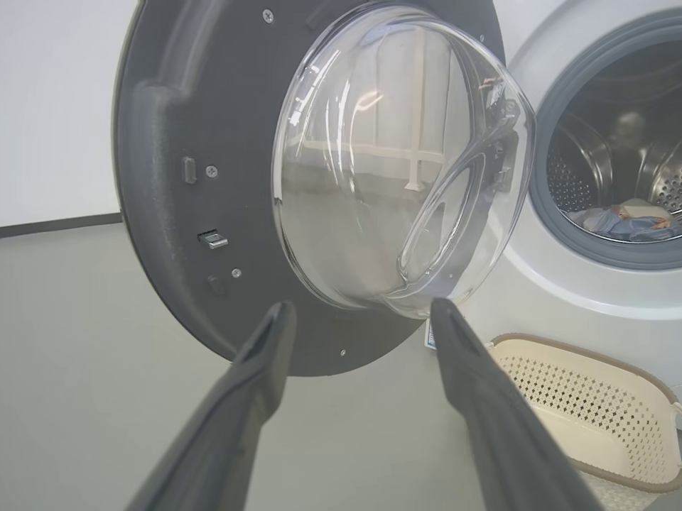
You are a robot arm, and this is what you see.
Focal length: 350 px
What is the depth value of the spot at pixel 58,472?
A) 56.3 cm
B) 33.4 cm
A
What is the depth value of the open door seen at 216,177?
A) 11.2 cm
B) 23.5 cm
B
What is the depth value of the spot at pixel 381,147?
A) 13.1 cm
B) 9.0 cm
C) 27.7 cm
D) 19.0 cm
C
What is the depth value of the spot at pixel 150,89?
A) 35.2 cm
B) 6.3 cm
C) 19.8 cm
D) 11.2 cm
C
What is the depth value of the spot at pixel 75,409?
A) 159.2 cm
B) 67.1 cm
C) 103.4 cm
B
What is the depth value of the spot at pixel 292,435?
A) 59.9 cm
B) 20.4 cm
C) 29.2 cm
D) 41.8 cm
A
